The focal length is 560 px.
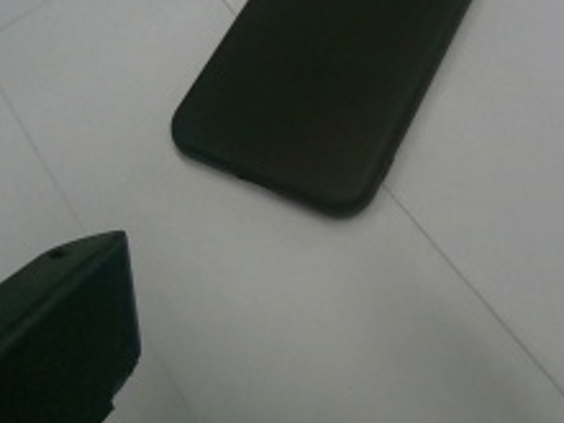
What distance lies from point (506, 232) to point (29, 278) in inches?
5.54

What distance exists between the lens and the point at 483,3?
20.6 centimetres

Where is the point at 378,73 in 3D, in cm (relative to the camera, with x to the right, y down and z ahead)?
(3.4, -4.8, 19.3)

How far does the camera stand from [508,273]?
168 mm

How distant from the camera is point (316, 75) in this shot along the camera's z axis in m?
0.198

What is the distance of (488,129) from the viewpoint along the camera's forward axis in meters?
0.187

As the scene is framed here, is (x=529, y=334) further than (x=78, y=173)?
No

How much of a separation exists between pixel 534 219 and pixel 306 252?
7.5 cm

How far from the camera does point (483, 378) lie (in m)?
0.158

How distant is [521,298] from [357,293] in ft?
0.168

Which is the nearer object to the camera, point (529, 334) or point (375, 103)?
point (529, 334)

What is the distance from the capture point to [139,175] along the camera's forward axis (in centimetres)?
21.0

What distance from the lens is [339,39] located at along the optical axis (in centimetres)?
20.1

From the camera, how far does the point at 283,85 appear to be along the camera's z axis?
199mm

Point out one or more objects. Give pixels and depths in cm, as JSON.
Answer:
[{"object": "phone", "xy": [342, 57], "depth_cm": 19.8}]

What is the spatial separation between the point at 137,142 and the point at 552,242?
0.495ft

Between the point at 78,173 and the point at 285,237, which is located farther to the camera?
the point at 78,173

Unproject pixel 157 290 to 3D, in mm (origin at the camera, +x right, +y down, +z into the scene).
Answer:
(-40, 26, 192)
